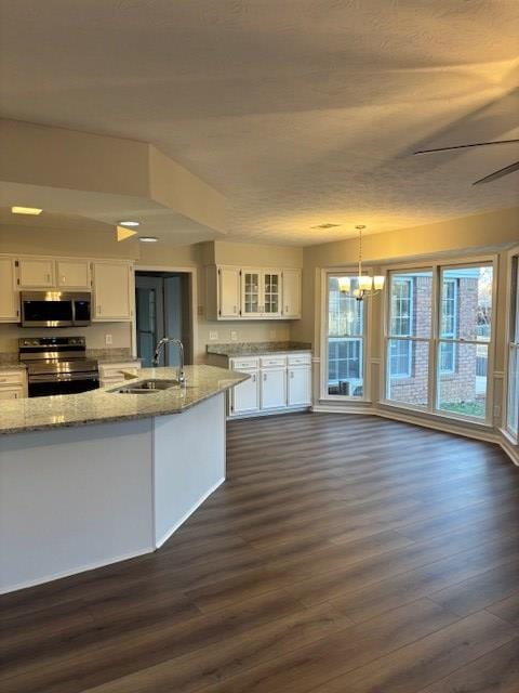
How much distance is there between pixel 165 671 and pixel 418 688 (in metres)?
1.03

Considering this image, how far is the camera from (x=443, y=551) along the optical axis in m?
3.19

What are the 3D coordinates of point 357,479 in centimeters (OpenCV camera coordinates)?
(87, 118, 455)

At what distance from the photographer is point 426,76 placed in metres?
2.28

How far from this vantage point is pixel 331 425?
21.9 feet

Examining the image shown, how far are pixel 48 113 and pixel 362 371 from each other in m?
5.78

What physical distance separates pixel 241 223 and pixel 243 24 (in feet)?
12.7

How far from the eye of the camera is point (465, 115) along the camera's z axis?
2729 mm

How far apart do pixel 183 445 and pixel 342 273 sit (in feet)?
15.0

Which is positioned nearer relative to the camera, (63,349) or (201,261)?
(63,349)

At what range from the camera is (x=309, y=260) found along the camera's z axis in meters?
7.70

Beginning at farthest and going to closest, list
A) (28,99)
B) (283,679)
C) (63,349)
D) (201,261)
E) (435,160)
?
(201,261)
(63,349)
(435,160)
(28,99)
(283,679)

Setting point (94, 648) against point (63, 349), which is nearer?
point (94, 648)

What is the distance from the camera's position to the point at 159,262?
271 inches

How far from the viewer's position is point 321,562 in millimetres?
3070

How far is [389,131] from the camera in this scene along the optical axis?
2957 millimetres

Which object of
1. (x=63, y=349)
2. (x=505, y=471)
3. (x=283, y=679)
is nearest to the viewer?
(x=283, y=679)

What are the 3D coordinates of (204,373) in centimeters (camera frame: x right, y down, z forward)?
(-51, 25, 475)

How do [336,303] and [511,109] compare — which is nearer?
[511,109]

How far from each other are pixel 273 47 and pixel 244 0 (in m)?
0.31

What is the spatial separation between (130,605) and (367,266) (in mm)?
5693

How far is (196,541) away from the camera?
3.34 m

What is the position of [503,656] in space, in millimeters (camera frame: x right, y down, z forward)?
(1057, 1343, 2221)
